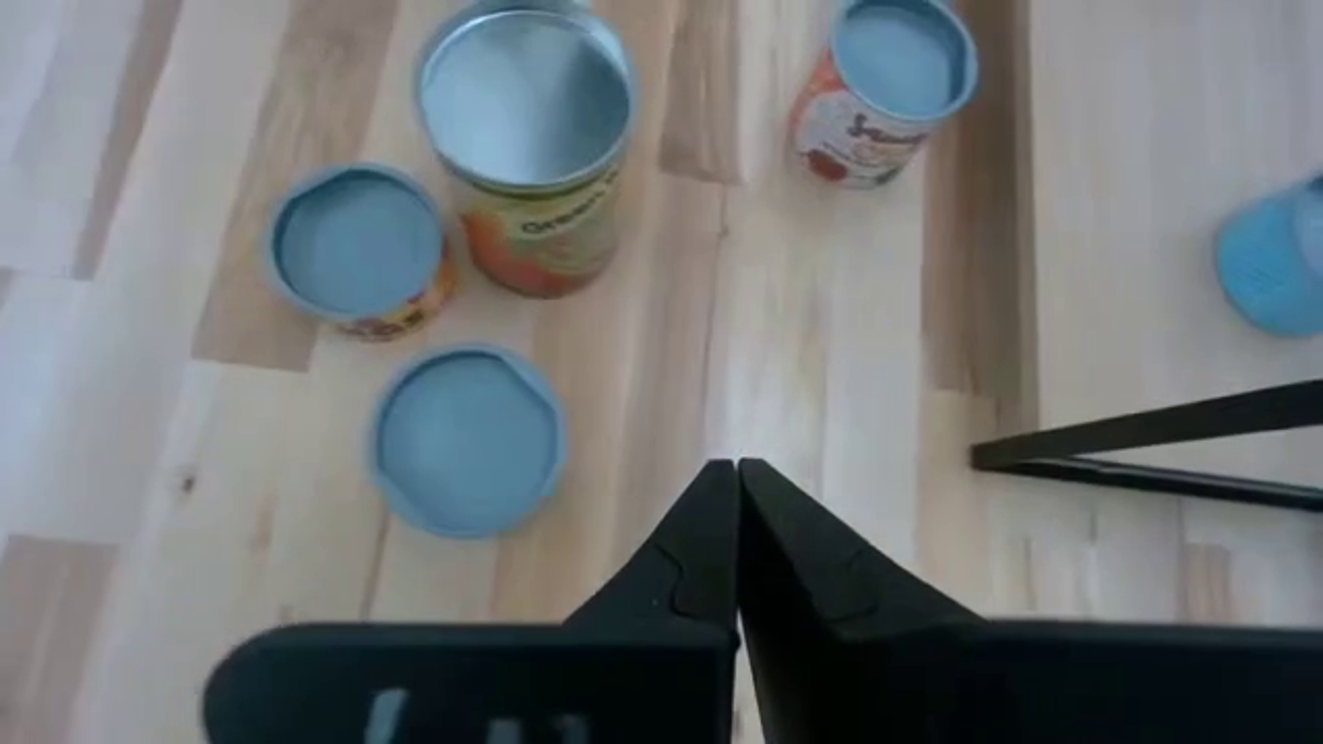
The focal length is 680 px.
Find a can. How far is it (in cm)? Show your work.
Location: (526, 85)
Opposite edges: (435, 148), (623, 148)
Size in the image = 623 - 435 = 188 px
Real size: about 5.6 cm
Distance = focal length * real size / size in the image = 680 * 5.6 / 188 = 20.3 cm
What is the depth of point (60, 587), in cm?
24.7
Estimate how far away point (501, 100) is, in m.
0.21
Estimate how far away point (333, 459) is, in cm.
27.0
